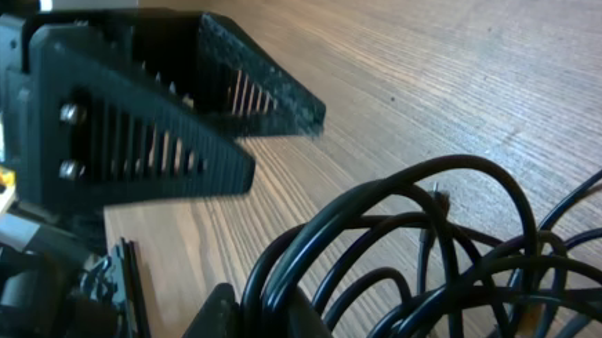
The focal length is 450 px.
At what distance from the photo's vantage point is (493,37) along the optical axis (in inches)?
13.16

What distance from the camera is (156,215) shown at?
1.901 ft

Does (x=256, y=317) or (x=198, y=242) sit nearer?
(x=256, y=317)

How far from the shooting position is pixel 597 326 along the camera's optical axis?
8.79 inches

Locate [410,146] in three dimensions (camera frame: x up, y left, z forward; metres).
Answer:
(0.017, -0.081, 0.344)

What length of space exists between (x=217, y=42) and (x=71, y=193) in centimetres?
10.1

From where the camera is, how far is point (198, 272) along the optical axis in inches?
18.15

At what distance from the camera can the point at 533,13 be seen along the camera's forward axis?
1.053 feet

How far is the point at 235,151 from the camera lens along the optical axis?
0.436ft

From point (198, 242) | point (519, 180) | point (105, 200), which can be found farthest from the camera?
point (198, 242)

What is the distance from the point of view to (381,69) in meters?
0.403

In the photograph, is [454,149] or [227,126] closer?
[227,126]

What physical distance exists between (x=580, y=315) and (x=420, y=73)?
21.2 centimetres

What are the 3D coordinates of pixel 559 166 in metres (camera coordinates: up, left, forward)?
(0.002, -0.145, 0.265)

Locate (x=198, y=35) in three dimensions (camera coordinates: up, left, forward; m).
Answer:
(0.065, 0.050, 0.210)

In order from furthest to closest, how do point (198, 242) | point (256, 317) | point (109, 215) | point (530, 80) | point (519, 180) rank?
point (109, 215) > point (198, 242) > point (530, 80) > point (519, 180) > point (256, 317)

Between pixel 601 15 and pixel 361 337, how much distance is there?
0.252m

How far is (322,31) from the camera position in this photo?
49.9cm

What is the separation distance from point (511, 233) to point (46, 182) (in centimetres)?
24.1

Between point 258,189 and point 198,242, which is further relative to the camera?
point 198,242

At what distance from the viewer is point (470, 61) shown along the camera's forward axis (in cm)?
34.0

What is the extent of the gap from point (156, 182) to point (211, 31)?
0.318ft

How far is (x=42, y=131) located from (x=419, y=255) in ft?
0.782
